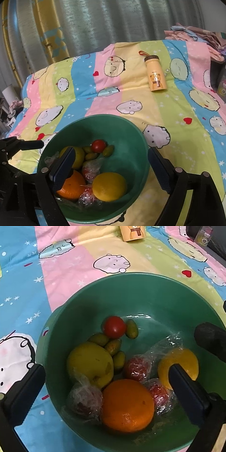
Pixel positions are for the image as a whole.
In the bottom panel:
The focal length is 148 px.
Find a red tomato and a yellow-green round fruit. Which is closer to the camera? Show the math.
Red tomato: pixel (114, 326), depth ~ 20.5 cm
Yellow-green round fruit: pixel (89, 366), depth ~ 14.5 cm
Depths: 14.5 < 20.5
Answer: yellow-green round fruit
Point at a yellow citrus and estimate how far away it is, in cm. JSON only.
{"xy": [186, 360], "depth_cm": 15.1}
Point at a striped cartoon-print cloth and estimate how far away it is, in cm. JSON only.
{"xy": [11, 261], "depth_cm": 32.0}
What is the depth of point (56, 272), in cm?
29.2
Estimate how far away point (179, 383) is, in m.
0.086
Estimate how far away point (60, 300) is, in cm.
25.0
